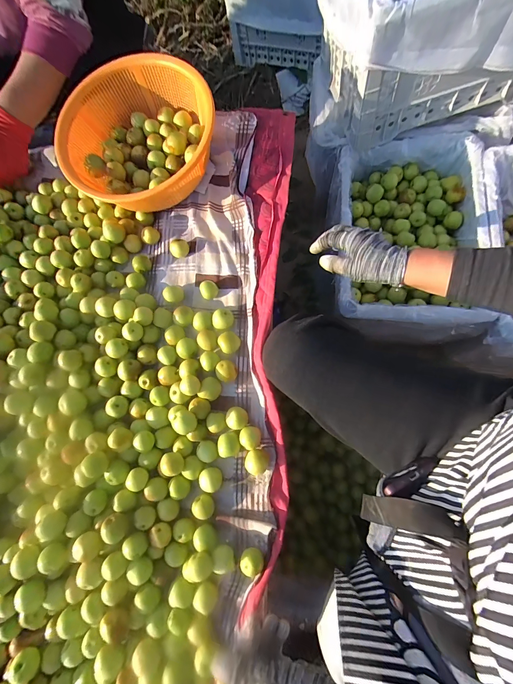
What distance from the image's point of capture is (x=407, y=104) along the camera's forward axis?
61.4cm

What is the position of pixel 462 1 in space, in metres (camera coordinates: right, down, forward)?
(0.311, -0.516, 0.458)

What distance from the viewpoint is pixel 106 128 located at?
22.20 inches

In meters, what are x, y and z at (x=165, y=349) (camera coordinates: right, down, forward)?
(-0.147, 0.012, 0.486)

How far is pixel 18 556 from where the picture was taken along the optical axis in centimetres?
40.7

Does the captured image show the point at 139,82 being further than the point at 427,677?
Yes

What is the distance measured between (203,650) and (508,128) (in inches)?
43.27

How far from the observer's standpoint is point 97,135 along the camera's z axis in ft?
1.842

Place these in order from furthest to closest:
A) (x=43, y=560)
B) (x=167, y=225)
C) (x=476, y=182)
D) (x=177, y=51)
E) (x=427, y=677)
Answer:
(x=177, y=51), (x=476, y=182), (x=167, y=225), (x=43, y=560), (x=427, y=677)

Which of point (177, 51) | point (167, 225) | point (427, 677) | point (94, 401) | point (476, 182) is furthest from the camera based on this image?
point (177, 51)

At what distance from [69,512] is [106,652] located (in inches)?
7.11

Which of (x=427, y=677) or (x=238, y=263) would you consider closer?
(x=427, y=677)

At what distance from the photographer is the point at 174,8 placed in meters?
1.181

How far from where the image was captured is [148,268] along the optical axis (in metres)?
0.546

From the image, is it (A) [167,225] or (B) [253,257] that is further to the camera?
(A) [167,225]

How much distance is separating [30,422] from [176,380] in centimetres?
22.9

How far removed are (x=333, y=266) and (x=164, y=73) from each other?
440 mm

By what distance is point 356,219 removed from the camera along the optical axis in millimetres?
711

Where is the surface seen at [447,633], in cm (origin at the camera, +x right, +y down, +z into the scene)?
(18.1, 27.7, 28.8)

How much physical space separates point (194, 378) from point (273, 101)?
1.109 meters

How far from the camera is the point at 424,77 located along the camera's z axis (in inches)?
22.05

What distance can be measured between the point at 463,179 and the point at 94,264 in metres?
0.792

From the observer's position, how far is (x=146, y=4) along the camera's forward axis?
3.981ft
